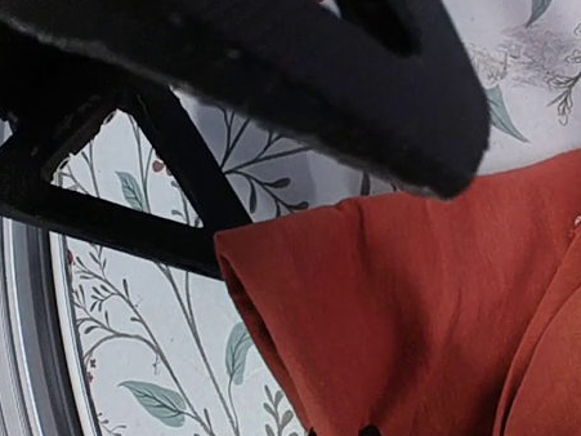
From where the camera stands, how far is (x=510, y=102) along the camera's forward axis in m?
0.12

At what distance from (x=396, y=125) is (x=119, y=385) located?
6.47 inches

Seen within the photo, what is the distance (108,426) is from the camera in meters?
0.16

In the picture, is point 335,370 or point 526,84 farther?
point 526,84

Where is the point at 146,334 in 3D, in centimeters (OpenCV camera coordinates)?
(-5.6, 4.4, 15.8)

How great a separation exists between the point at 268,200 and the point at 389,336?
64mm

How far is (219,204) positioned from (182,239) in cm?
1.4

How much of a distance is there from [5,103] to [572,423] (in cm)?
17.0

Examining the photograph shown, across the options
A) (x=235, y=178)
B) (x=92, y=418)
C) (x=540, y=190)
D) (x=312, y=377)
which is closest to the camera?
(x=312, y=377)

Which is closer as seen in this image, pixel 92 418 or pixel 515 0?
pixel 515 0

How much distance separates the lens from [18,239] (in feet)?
0.67

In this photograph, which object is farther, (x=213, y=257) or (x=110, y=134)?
(x=110, y=134)

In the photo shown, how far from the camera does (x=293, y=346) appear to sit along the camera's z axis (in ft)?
0.28

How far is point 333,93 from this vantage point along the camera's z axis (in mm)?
35

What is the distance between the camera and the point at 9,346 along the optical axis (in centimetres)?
19.5

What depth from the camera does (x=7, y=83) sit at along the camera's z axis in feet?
0.29

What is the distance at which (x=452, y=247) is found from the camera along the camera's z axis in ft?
0.35

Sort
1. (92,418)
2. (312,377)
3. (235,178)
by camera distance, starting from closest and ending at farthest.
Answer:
1. (312,377)
2. (235,178)
3. (92,418)

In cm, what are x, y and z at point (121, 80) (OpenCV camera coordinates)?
(-4.8, -3.8, 11.4)

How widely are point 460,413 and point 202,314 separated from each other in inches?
3.56

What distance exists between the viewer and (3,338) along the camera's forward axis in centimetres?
19.8

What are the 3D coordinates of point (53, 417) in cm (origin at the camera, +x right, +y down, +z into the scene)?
(-12.4, 10.0, 18.8)
